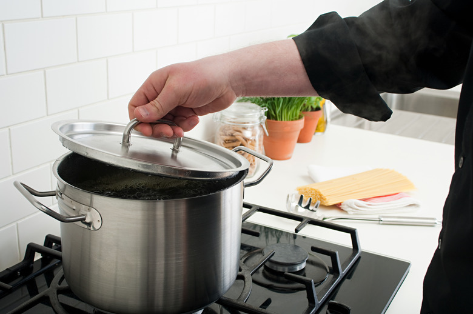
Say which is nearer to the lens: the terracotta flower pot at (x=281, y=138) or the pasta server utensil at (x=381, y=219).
pasta server utensil
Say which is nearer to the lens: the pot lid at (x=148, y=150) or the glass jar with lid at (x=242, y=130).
pot lid
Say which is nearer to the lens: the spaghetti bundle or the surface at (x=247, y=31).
spaghetti bundle
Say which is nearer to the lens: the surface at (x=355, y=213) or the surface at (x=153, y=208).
surface at (x=153, y=208)
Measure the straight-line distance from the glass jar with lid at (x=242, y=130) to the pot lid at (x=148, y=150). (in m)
0.48
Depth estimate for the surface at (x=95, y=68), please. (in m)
1.25
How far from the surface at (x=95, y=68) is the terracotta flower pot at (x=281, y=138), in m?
0.48
